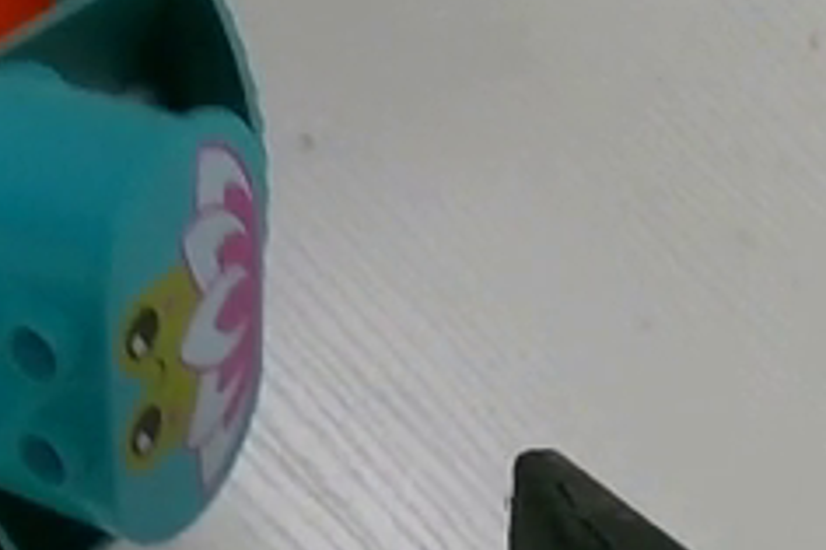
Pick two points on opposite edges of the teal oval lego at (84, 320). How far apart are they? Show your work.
Physical size ≈ 5.5 cm
Edge pixels: (77, 517), (94, 94)
Size in the image = √((94 - 77)² + (517 - 94)²) = 423 px
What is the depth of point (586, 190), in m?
0.32
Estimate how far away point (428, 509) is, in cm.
30.8
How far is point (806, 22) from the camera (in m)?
0.33
